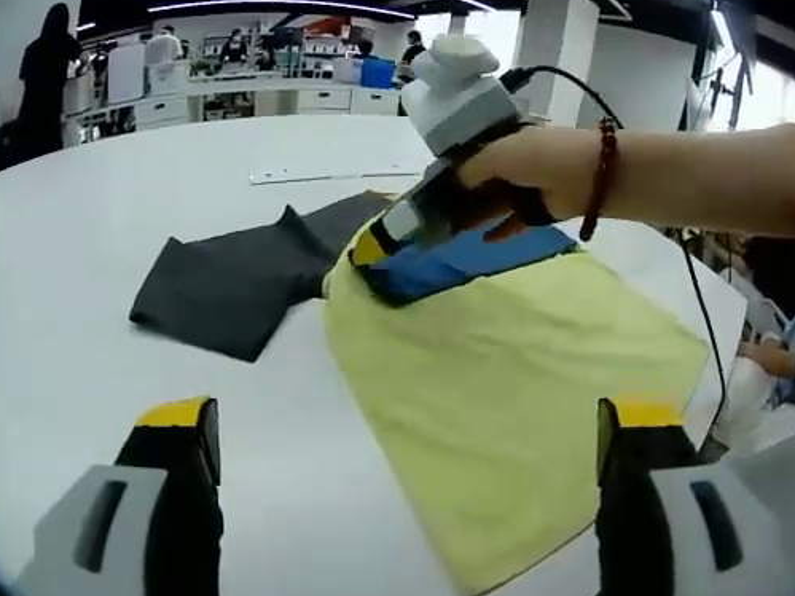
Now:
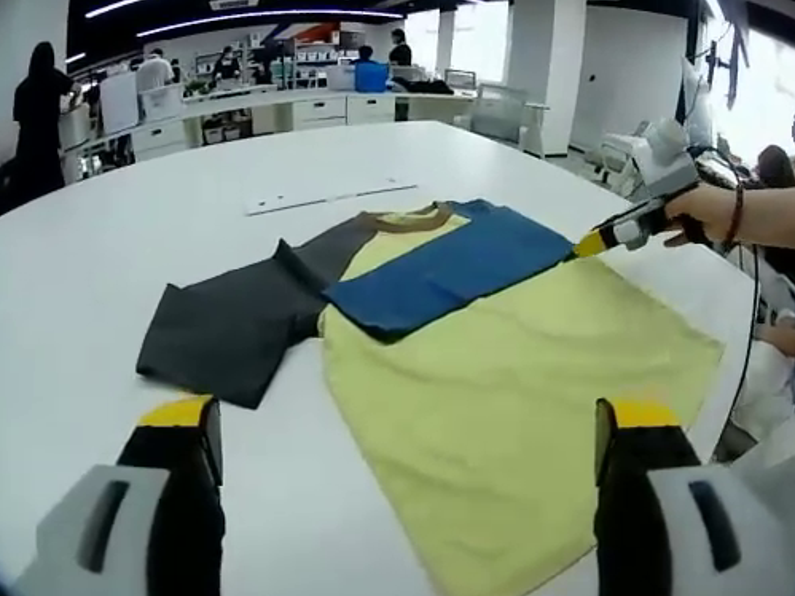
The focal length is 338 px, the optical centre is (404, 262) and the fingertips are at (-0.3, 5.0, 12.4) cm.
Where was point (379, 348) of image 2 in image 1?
[383, 312]
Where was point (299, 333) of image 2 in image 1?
[303, 293]
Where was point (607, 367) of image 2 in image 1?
[603, 353]
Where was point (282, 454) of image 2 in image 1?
[280, 409]
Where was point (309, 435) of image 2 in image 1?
[309, 391]
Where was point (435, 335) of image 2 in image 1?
[438, 306]
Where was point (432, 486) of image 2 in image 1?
[433, 450]
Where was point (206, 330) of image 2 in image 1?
[207, 283]
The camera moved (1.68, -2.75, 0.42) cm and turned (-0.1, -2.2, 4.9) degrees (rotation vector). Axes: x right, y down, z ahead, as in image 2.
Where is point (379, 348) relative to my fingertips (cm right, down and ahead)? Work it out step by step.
In image 1: (383, 312)
Lens distortion: small
Without the rotation = (383, 312) rotated by (0.1, 2.2, -4.9) degrees = (400, 312)
Parallax in y = 312 - 348 = -36 px
Pixels from centre = 312 - 262 = 50 px
Depth = (focal length * move down - pixels from centre * move ahead) / parallax = (338 * (-2.75) - 50 * 0.42) / (-36) = (-929.5 - 21) / (-36) = -950.5 / (-36) = 26.4 cm
Right of the camera: about -1.9 cm
Down from the camera: about 6.9 cm
From the fingertips = (right, down, depth) - fingertips = (-1.9, 6.9, 26.4) - (-0.3, 5.0, 12.4) = (-1.6, 1.9, 14.0) cm
Is that point where the fingertips would close? no
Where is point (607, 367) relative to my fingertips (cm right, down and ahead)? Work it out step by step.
In image 1: (603, 353)
Lens distortion: too large to triangulate
Depth: about 24.5 cm
Right of the camera: about 17.8 cm
Down from the camera: about 9.2 cm
From the fingertips = (right, down, depth) - fingertips = (17.8, 9.2, 24.5) - (-0.3, 5.0, 12.4) = (18.1, 4.2, 12.1) cm
Is that point where the fingertips would close? no
